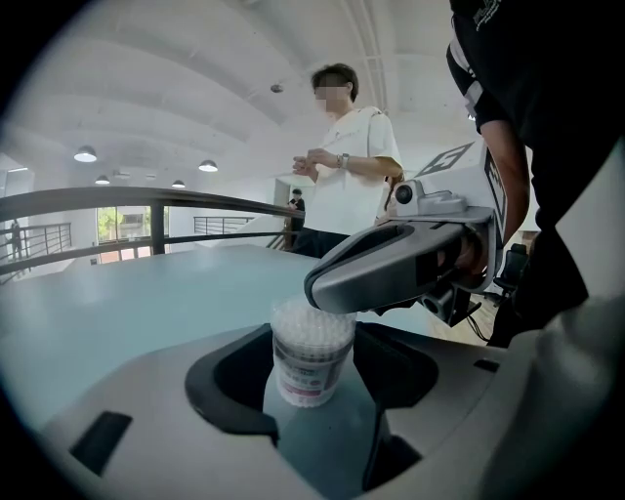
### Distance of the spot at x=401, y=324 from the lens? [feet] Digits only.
0.7

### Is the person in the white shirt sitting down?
No, they are standing.

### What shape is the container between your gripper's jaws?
Roughly cylindrical.

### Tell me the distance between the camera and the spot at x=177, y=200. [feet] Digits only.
1.8

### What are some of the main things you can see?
Cotton swab container, table, people, railing, ceiling lamps, another gripper.

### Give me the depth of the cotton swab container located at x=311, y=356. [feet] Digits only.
0.2

